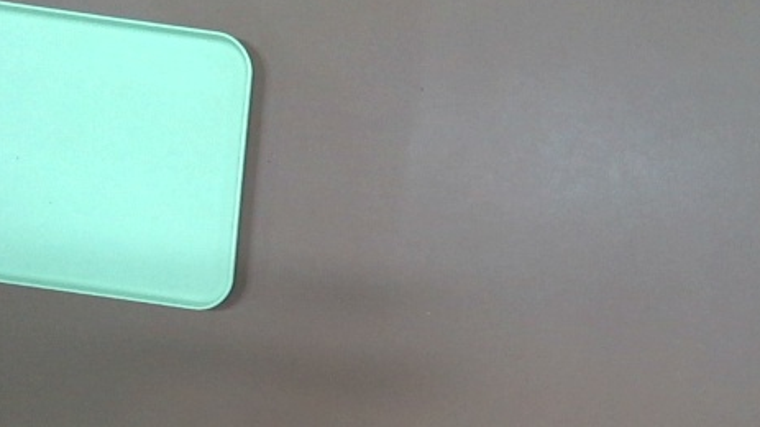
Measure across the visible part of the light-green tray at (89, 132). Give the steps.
Physical size ~ 26.9 cm
Edge pixels: (60, 290), (98, 16)
Size in pixels = sqrt((98 - 60)**2 + (290 - 16)**2) = 277 px
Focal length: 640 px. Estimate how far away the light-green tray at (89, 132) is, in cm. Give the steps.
Depth = focal length * physical size / size in pixels = 640 * 26.9 / 277 = 62.2 cm
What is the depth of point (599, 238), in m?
0.620
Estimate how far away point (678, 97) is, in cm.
60.0
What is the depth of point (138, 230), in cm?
62.6
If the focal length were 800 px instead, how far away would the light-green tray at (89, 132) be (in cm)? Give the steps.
Depth = focal length * physical size / size in pixels = 800 * 26.9 / 277 = 77.7 cm
